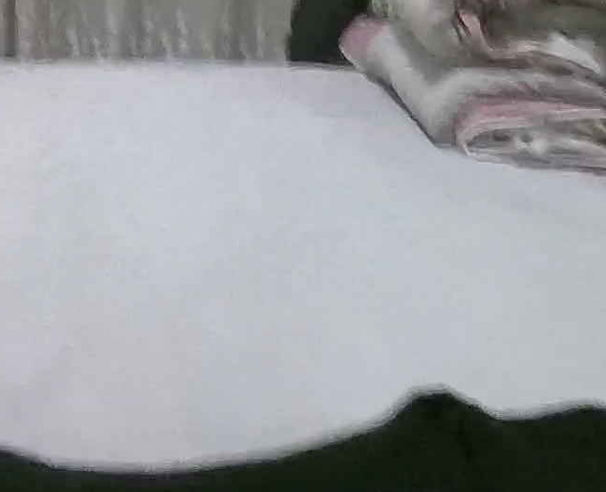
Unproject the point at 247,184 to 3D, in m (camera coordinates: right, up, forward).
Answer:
(-0.042, 0.046, 0.525)

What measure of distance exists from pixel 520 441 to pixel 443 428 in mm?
28

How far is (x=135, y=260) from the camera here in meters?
0.376

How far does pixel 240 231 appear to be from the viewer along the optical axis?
427 mm

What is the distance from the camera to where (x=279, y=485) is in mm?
206

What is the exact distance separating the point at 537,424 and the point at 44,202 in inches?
13.74

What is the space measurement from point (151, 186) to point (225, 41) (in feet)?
5.716

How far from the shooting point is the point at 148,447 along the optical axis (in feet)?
0.746

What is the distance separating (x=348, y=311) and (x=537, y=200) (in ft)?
1.007

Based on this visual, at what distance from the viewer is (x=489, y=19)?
0.732 m

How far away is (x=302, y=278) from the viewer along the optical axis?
37.1 cm

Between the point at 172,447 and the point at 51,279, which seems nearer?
the point at 172,447

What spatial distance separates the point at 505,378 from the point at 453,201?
26.9cm

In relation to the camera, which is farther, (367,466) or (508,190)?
(508,190)

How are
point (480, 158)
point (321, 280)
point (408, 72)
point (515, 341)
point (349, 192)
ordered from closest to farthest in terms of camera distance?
point (515, 341)
point (321, 280)
point (349, 192)
point (480, 158)
point (408, 72)

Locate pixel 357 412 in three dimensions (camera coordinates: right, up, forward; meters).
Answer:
(0.020, -0.062, 0.258)

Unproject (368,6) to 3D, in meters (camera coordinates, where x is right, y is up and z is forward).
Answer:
(0.142, 0.582, 1.627)

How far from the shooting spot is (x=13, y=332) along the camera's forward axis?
290 millimetres

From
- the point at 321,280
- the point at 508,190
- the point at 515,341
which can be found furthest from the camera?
the point at 508,190

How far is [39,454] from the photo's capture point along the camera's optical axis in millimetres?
216

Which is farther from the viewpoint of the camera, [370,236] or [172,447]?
[370,236]

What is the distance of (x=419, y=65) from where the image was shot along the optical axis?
0.867 metres

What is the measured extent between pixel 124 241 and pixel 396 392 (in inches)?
7.72
